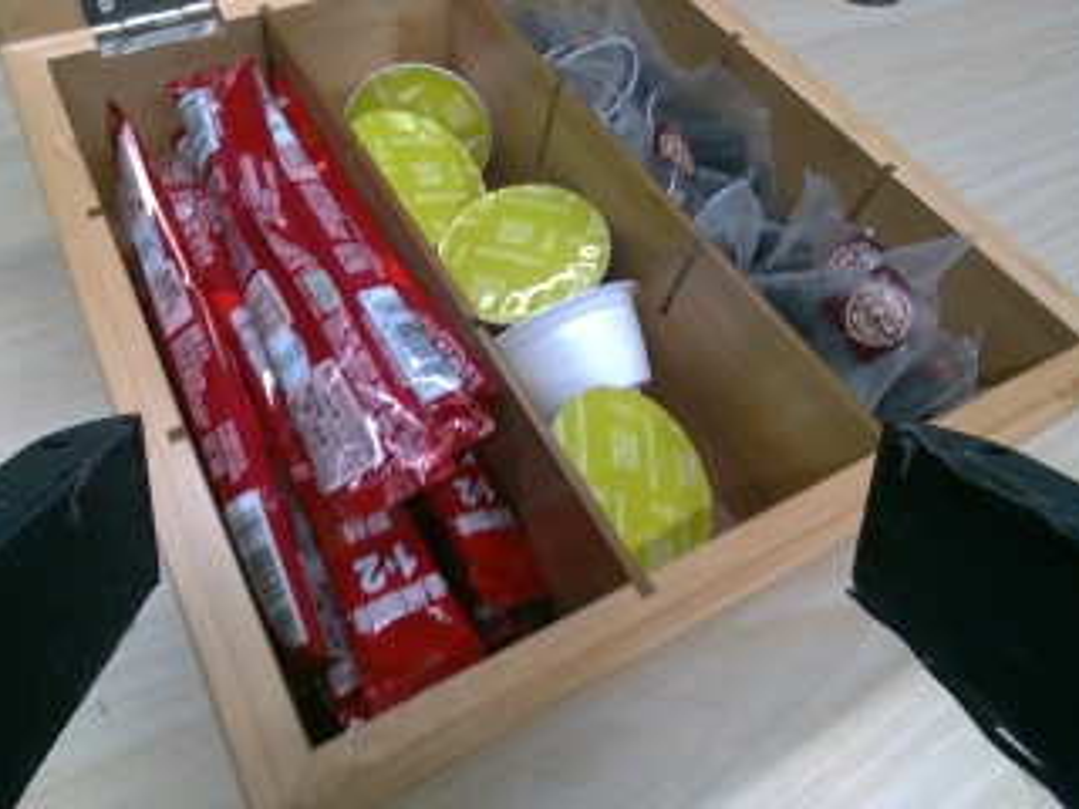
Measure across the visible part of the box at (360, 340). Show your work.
Physical span ~ 14.5 cm
Opposite edges: (143, 412), (697, 231)
Apparent span = sqrt((697 - 143)**2 + (412 - 231)**2) = 583 px
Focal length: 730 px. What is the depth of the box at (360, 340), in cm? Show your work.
Distance from the camera = focal length * physical span / apparent span = 730 * 14.5 / 583 = 18.2 cm
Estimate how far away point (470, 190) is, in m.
0.251
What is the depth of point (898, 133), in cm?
34.2
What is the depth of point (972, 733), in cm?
20.0
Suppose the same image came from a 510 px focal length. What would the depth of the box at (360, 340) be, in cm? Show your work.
Distance from the camera = focal length * physical span / apparent span = 510 * 14.5 / 583 = 12.7 cm
